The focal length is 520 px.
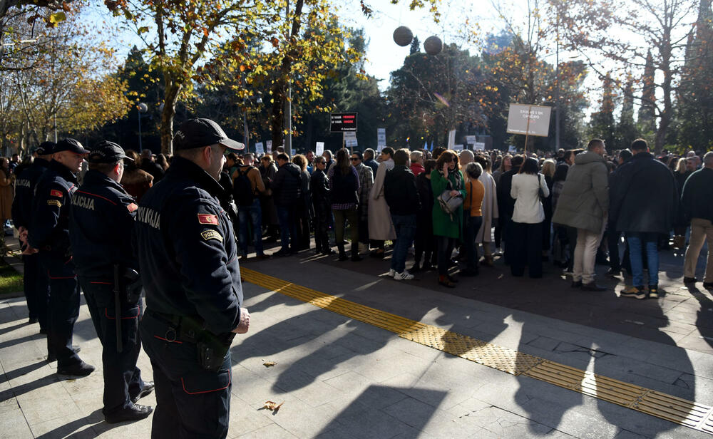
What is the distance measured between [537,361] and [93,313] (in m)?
3.85

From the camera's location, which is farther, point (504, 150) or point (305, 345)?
point (504, 150)

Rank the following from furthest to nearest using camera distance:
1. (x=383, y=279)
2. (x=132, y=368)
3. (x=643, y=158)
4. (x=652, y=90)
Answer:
(x=652, y=90)
(x=383, y=279)
(x=643, y=158)
(x=132, y=368)

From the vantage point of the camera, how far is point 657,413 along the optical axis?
3.87 meters

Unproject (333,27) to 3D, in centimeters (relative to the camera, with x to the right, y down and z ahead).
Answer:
(-62, -518, 1399)

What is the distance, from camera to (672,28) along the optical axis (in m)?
16.3

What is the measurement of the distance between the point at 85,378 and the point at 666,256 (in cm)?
1010

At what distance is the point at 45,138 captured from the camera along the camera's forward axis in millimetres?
37125

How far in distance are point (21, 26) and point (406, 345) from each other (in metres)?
17.4

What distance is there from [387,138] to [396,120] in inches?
77.8

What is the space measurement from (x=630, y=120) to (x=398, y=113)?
22911 millimetres

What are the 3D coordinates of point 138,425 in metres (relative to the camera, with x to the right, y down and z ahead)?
(-1.56, 1.47, 3.71)

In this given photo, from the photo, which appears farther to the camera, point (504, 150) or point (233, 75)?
point (504, 150)

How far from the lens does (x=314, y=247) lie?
1105 centimetres

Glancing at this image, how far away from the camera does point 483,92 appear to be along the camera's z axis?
39.6m

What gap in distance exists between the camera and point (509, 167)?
10320mm

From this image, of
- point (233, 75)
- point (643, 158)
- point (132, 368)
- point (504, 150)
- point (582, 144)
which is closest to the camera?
point (132, 368)

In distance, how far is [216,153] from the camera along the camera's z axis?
259cm

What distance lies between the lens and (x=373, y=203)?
9.16 meters

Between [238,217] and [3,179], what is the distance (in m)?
5.35

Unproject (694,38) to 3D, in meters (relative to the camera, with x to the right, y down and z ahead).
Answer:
(10.47, -5.60, 16.09)

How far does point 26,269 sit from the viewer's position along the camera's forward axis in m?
5.72
